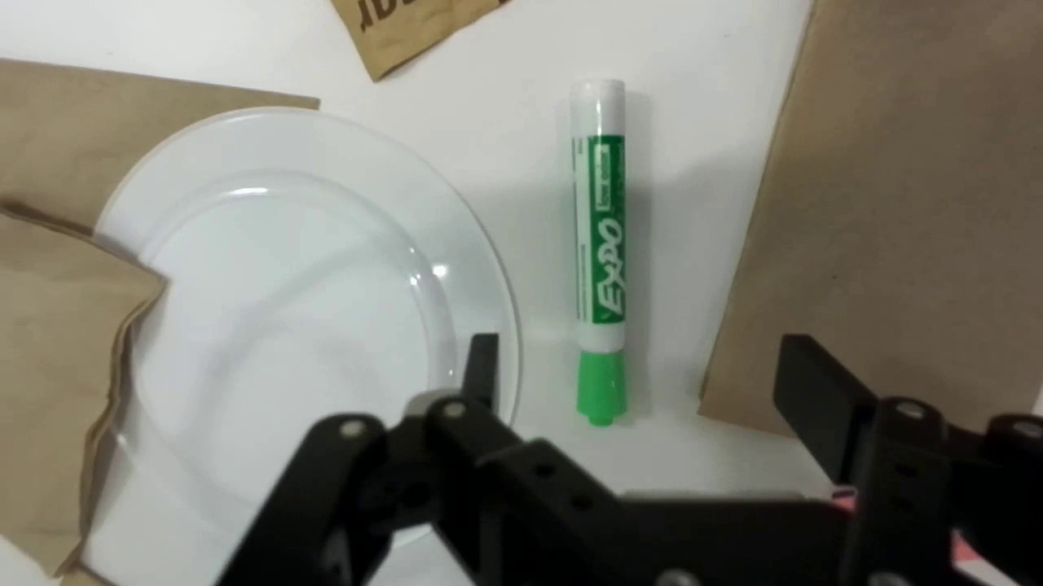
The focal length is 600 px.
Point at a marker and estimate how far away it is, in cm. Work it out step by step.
Pixel: (600, 244)
Edges: (597, 81), (599, 426)
Size in pixels = sqrt((599 - 597)**2 + (426 - 81)**2) = 345 px
True size ~ 12.0 cm
Distance from the camera = focal length * true size / size in pixels = 600 * 12.0 / 345 = 20.9 cm
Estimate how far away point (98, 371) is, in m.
0.239
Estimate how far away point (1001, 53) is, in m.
0.187
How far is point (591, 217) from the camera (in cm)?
20.1
